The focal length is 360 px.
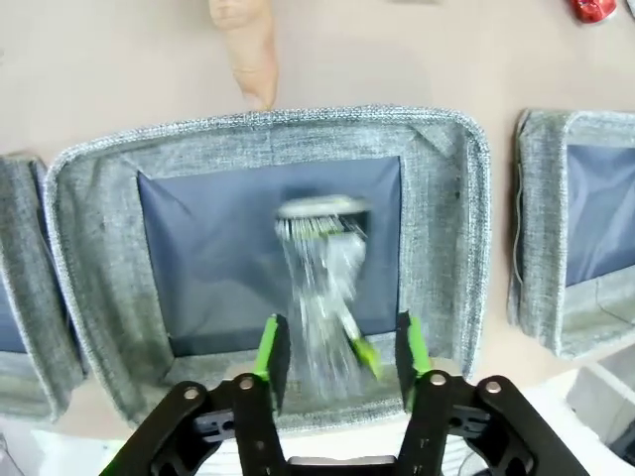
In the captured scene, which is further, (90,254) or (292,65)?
(292,65)

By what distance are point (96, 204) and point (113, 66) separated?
4.44 inches

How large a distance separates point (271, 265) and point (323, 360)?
94mm

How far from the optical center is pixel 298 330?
0.982ft

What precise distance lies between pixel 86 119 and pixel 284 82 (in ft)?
0.544

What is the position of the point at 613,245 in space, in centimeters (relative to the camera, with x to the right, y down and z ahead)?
(35.3, 0.1, 32.8)

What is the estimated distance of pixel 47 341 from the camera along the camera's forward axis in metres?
0.219

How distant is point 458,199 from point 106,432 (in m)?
0.427

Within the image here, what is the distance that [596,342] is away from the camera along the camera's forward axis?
271mm

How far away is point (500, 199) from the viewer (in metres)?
0.301

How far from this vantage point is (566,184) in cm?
22.9

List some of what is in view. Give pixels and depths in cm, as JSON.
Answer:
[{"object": "can", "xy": [321, 258], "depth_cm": 28.1}]

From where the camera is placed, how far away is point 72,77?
227 millimetres

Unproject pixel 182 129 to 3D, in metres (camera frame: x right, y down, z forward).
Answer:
(-0.077, -0.065, 0.185)

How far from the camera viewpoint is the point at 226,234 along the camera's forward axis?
0.900 feet

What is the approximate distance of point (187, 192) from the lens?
0.260 meters
